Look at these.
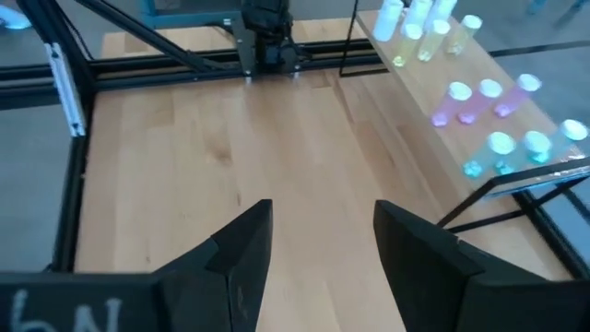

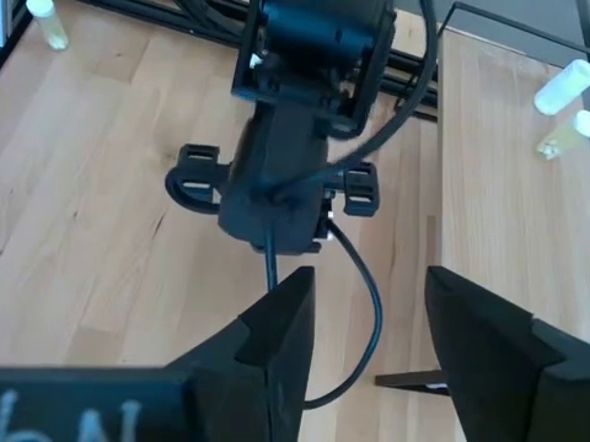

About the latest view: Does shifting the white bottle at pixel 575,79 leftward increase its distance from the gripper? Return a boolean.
False

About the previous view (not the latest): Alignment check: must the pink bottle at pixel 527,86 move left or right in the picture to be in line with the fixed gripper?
Left.

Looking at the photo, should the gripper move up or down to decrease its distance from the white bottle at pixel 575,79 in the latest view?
Up.

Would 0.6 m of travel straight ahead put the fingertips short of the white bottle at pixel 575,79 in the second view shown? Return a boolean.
False

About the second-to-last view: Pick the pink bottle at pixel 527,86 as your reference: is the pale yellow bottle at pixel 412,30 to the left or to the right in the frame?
Left.

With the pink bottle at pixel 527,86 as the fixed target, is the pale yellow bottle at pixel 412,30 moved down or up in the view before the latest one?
Down.

